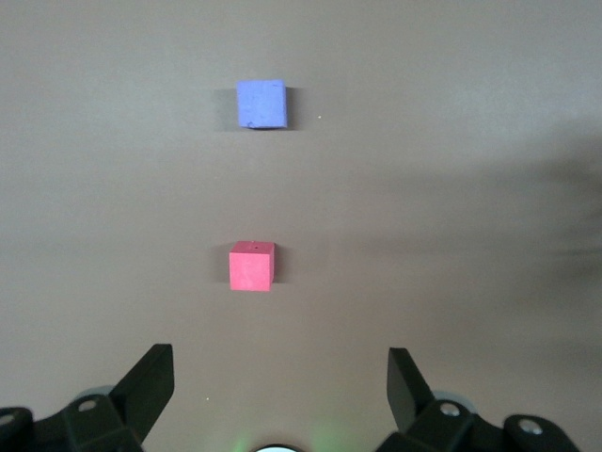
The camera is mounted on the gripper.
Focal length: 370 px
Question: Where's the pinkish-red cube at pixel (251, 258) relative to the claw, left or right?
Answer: left

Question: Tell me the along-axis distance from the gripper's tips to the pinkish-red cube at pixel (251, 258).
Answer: roughly 374 mm

